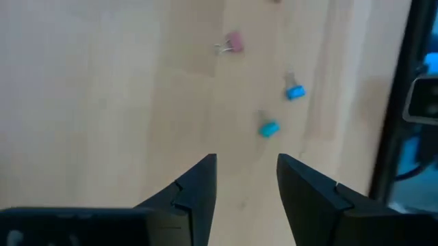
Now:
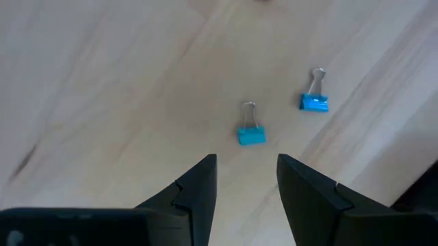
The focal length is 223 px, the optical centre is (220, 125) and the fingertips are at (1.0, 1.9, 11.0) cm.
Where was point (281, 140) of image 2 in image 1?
[288, 126]
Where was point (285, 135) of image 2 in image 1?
[288, 122]
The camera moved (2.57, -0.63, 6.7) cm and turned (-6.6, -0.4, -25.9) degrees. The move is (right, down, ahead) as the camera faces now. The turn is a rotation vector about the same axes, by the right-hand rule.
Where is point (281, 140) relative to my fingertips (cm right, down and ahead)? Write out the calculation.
Match in image 1: (288, 126)
Lens distortion: small
Without the rotation = (288, 126) rotated by (6.6, 0.4, 25.9) degrees = (288, 131)
Parallax in y = 131 - 140 = -9 px, too small to triangulate
Estimated depth ~ 13.7 cm
Right of the camera = (x - centre x) * depth / focal length = (281 - 220) * 13.7 / 223 = 3.7 cm
Down from the camera = (y - centre y) * depth / focal length = (140 - 125) * 13.7 / 223 = 0.9 cm
From the fingertips = (right, down, depth) - fingertips = (3.7, 0.9, 13.7) - (1.0, 1.9, 11.0) = (2.7, -1.0, 2.7) cm
Is that point where the fingertips would close? no
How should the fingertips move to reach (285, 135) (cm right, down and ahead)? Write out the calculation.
Match in image 1: (288, 122)
Lens distortion: small
Without the rotation = (288, 122) rotated by (6.6, 0.4, 25.9) degrees = (290, 128)
Parallax in y = 128 - 135 = -7 px, too small to triangulate
Estimated depth ~ 13.6 cm
Right of the camera = (x - centre x) * depth / focal length = (285 - 220) * 13.6 / 223 = 4.0 cm
Down from the camera = (y - centre y) * depth / focal length = (135 - 125) * 13.6 / 223 = 0.6 cm
From the fingertips = (right, down, depth) - fingertips = (4.0, 0.6, 13.6) - (1.0, 1.9, 11.0) = (3.0, -1.3, 2.6) cm
Is that point where the fingertips would close? no
